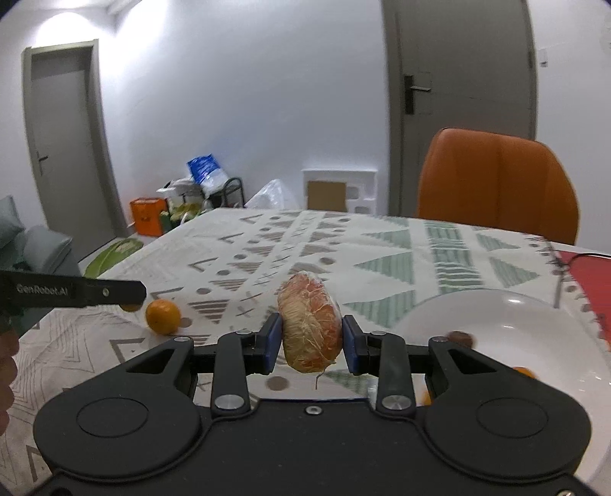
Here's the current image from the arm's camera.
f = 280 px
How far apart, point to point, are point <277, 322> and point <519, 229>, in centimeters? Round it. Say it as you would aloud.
Seventy-five centimetres.
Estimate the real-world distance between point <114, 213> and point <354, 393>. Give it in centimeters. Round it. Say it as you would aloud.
Two hundred eighty-eight centimetres.
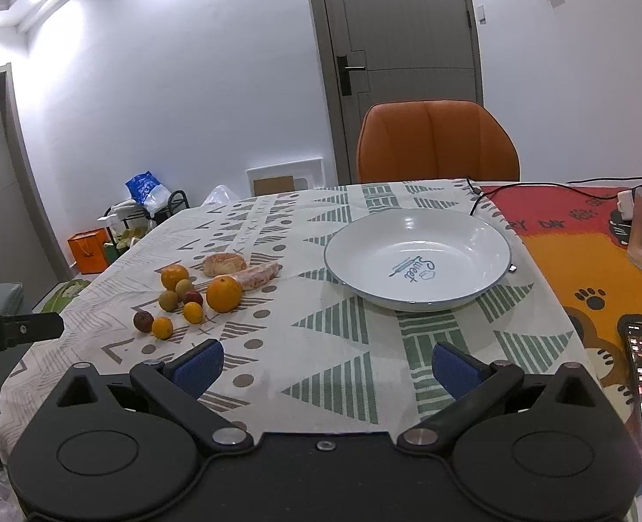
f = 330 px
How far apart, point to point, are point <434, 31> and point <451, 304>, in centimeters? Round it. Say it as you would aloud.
One hundred seventy-six centimetres.
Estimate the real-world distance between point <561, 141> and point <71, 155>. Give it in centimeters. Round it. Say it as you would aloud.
Three hundred one centimetres.
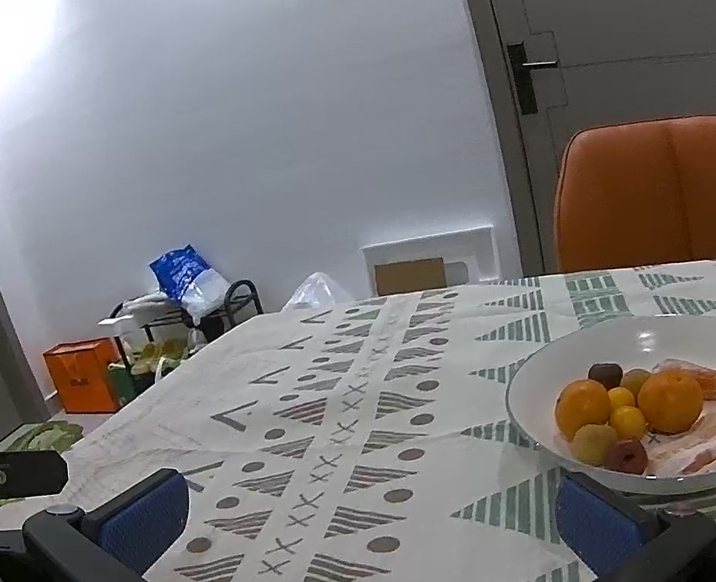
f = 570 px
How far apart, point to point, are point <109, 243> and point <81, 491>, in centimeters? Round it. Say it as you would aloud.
Two hundred fifteen centimetres.
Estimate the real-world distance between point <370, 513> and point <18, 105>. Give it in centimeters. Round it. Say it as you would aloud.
Two hundred seventy-six centimetres.
